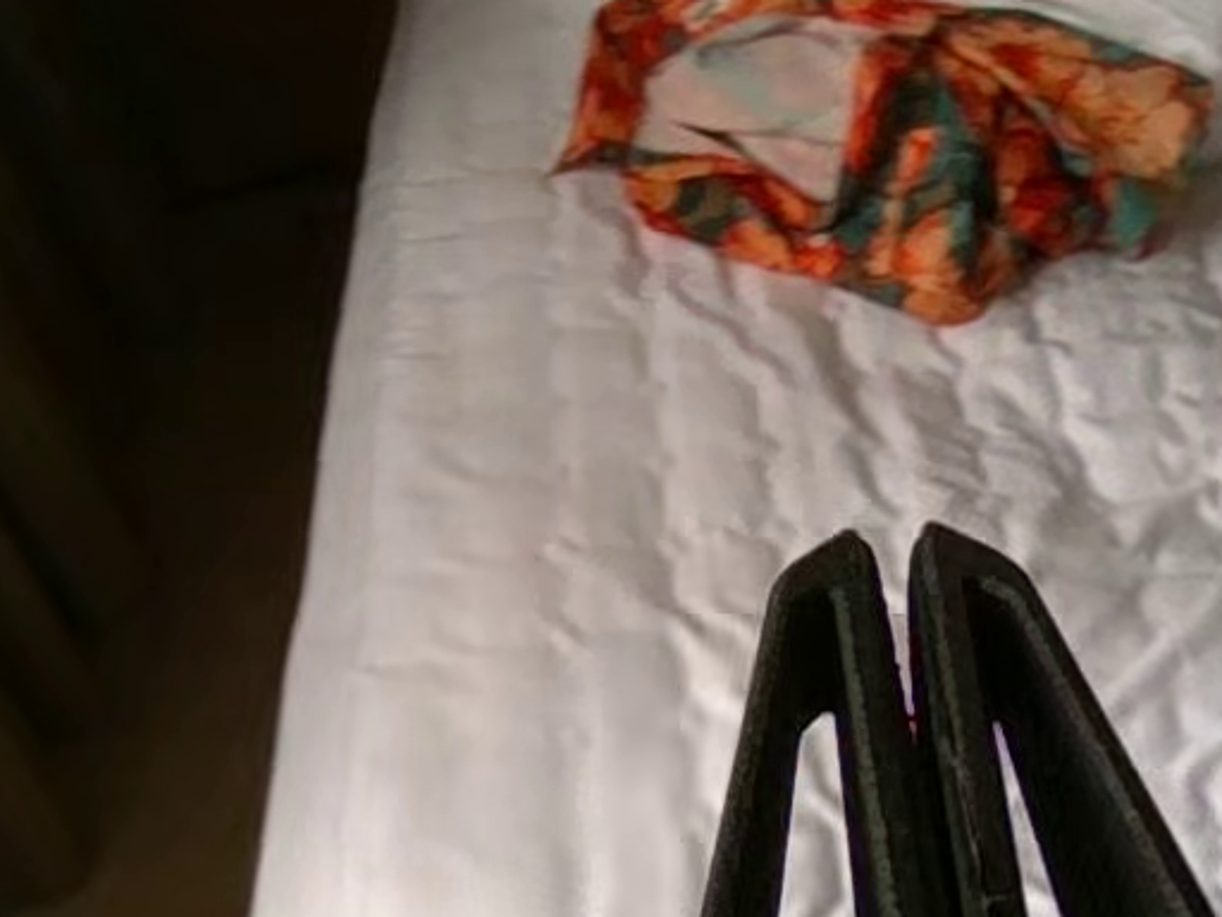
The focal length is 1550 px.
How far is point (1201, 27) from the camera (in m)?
1.001
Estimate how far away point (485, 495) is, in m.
0.937
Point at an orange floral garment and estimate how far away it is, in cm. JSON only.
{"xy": [996, 139], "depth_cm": 96.7}
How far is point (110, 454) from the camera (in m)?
1.783
